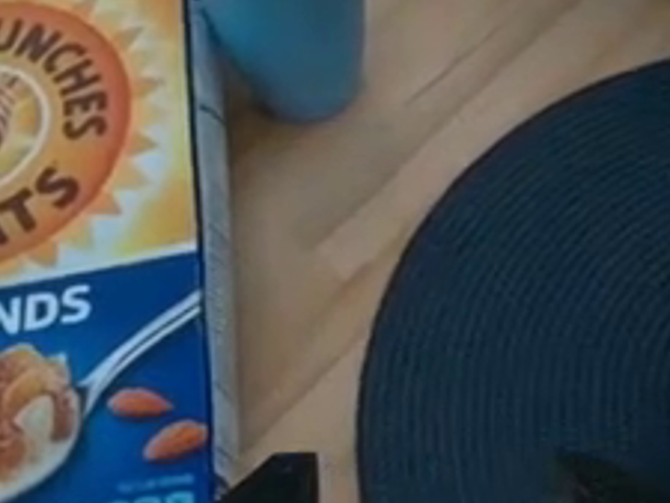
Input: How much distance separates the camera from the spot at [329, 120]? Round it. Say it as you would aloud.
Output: Forty-eight centimetres
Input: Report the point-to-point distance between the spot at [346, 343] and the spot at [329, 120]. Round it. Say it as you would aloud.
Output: Twelve centimetres
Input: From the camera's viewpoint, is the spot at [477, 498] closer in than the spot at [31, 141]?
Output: Yep
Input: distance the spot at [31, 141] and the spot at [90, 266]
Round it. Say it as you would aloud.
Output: Seven centimetres
